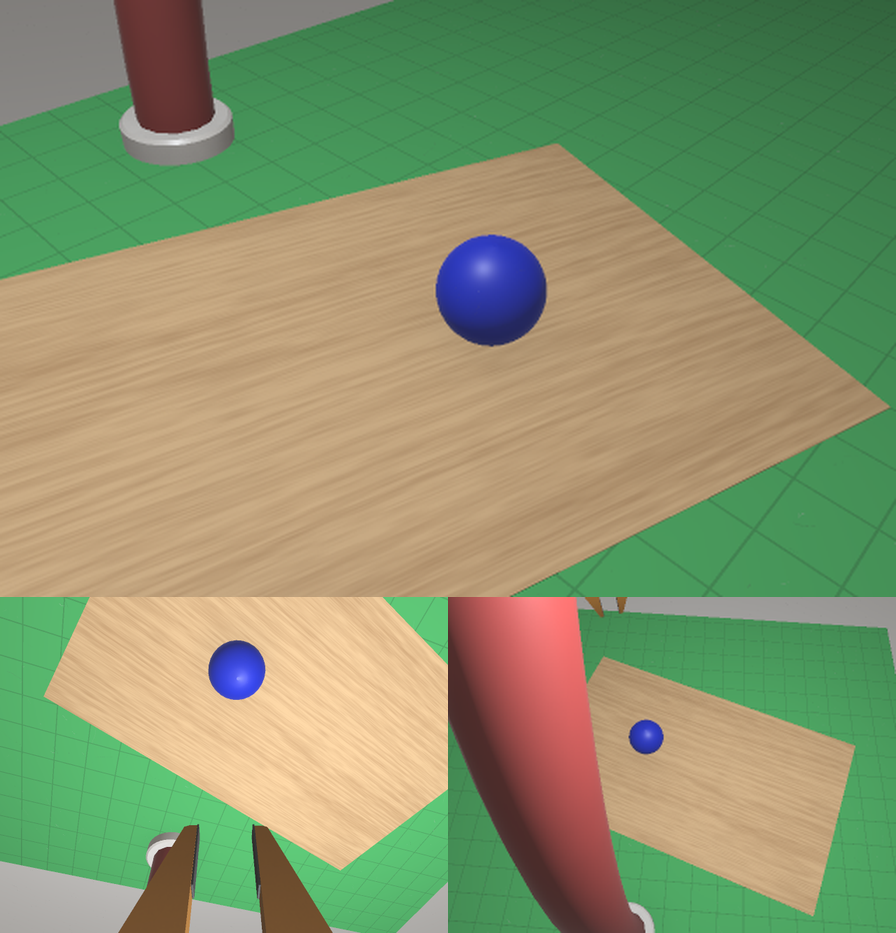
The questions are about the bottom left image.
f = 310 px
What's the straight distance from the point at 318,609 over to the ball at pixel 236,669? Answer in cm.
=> 12.9 cm
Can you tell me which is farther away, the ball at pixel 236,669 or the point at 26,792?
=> the point at 26,792
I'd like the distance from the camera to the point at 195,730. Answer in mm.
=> 443 mm
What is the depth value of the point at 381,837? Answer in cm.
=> 55.0 cm
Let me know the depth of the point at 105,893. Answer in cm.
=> 157.4 cm
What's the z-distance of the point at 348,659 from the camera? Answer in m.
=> 0.396 m
